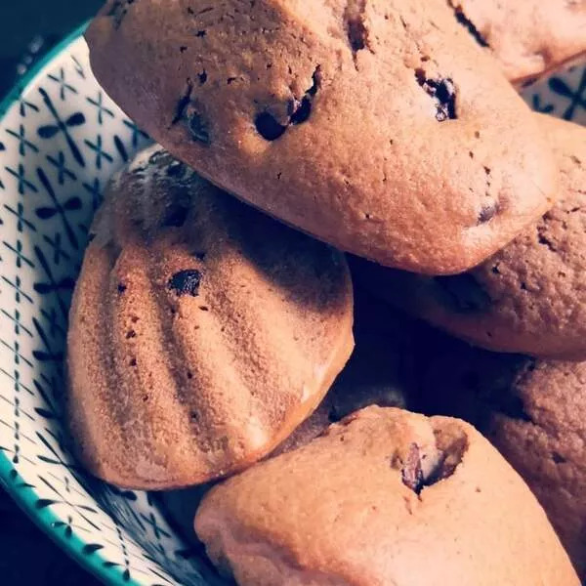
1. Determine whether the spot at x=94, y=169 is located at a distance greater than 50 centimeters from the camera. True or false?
false
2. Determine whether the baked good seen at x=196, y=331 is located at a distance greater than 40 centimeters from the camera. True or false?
false
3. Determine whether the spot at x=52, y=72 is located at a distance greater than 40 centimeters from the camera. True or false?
false
